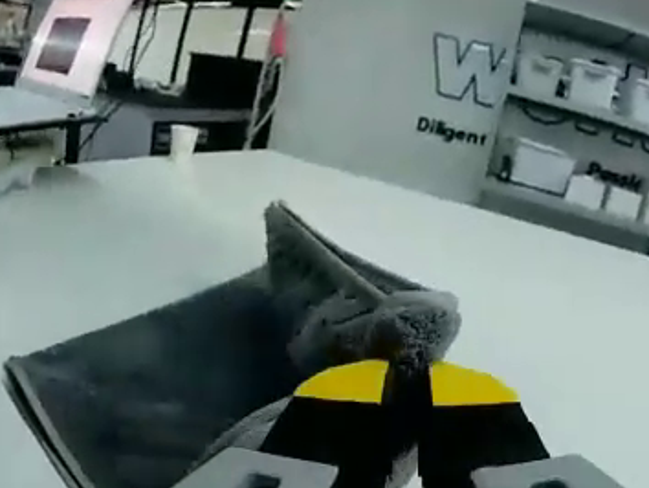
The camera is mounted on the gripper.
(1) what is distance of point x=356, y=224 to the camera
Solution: Maybe 0.73 metres.
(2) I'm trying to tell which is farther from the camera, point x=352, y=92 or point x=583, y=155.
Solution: Point x=352, y=92 is the more distant one.
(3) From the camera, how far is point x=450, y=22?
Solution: That's 2.62 metres.
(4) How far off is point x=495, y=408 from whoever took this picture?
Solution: That's 0.08 metres.
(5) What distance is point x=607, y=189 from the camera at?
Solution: Point x=607, y=189 sits about 2.11 metres away.
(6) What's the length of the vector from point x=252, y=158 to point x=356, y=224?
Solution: The distance is about 0.54 metres.
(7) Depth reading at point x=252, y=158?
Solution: Close to 1.14 metres.
